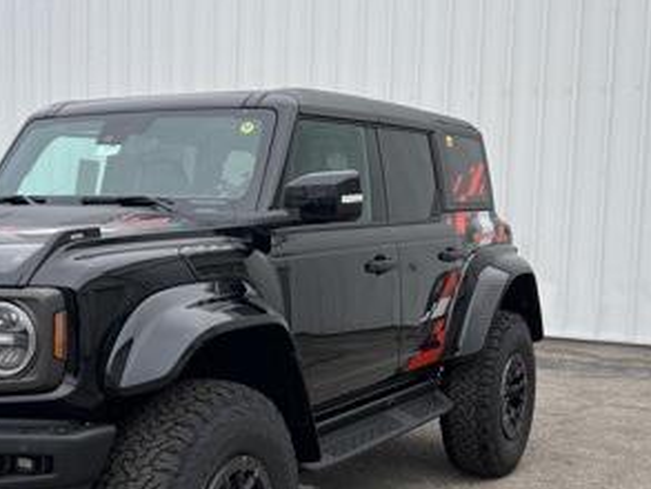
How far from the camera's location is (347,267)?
4.14 meters

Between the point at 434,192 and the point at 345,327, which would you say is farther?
the point at 434,192

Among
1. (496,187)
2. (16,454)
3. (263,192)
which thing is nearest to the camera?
(16,454)

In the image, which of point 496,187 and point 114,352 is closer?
point 114,352

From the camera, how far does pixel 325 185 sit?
3.54 m

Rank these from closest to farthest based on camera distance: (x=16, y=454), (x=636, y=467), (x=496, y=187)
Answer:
(x=16, y=454)
(x=636, y=467)
(x=496, y=187)

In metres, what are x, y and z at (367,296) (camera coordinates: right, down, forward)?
(0.16, 0.21, 4.27)

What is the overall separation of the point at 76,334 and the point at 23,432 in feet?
0.95

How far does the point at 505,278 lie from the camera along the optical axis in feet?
17.8

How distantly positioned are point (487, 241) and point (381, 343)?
1.46m

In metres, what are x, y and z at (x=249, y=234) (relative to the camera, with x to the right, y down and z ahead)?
(-0.25, -0.03, 3.59)

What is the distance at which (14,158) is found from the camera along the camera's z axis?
452 cm

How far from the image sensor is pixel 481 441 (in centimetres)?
520

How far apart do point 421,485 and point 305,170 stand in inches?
76.2

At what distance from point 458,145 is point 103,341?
10.5 ft

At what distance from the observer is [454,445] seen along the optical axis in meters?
5.26

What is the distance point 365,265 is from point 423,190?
36.9 inches

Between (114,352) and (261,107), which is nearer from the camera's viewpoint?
(114,352)

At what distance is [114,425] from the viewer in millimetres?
2829

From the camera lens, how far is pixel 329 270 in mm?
4008

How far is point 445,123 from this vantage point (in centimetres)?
558

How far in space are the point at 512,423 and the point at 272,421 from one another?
99.1 inches

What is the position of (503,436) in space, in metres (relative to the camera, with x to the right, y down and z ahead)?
(0.86, 0.94, 5.32)
